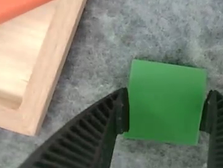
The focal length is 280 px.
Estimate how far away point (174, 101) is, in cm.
13.0
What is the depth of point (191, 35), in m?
0.141
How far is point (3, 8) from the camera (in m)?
0.126
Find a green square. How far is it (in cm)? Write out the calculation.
Position in the image: (167, 100)
Edge pixels: (160, 141), (170, 64)
Apparent span = √((170 − 160)² + (141 − 64)²) = 78 px
Real span ≈ 3.6 cm
Distance = focal length × real span ÷ apparent span = 280 × 3.6 ÷ 78 = 12.9 cm
